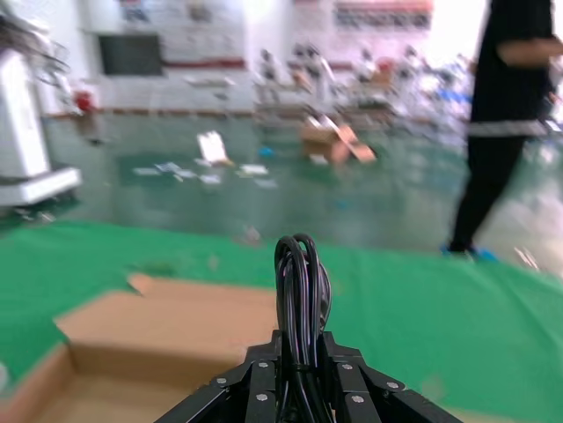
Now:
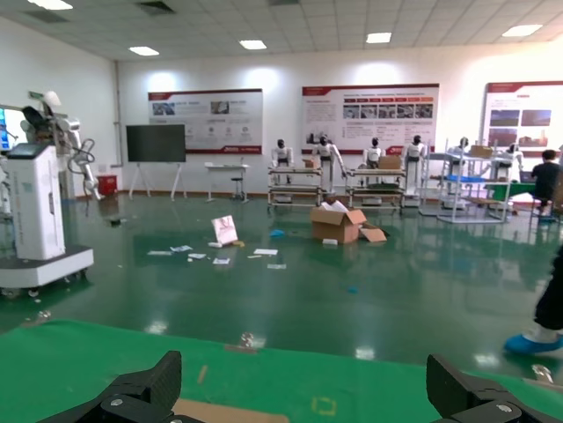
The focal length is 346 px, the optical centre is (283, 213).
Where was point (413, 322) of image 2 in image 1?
[397, 234]
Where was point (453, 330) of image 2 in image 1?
[434, 241]
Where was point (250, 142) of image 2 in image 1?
[233, 54]
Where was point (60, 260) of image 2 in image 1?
[46, 177]
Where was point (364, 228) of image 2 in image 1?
[353, 146]
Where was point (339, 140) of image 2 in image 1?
[328, 52]
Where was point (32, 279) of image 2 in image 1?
[19, 197]
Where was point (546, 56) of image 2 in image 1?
out of view
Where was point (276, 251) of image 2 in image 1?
[264, 168]
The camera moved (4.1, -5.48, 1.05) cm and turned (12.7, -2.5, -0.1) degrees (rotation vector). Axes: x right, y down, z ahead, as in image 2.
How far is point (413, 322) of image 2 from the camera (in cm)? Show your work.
In image 1: (397, 234)
Lens distortion: small
Without the rotation = (397, 234) rotated by (-12.7, 2.5, 0.1) degrees = (419, 315)
Shift in y = 315 - 322 = -7 px, too small to triangulate
Depth ≈ 239.5 cm
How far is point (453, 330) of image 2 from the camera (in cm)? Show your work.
In image 1: (434, 241)
Lens distortion: small
Without the rotation = (434, 241) rotated by (-12.7, 2.5, 0.1) degrees = (460, 323)
Shift in x = 460 - 453 = 7 px, too small to triangulate
Depth ≈ 229.8 cm
